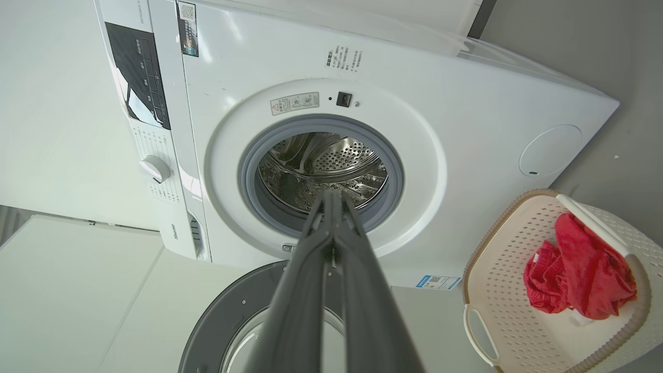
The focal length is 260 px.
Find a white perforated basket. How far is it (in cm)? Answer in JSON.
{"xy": [544, 343], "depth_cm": 46.8}
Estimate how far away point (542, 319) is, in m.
0.503
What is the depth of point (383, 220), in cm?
60.8
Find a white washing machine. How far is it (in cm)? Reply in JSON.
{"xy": [293, 99], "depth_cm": 42.2}
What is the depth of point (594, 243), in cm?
38.0
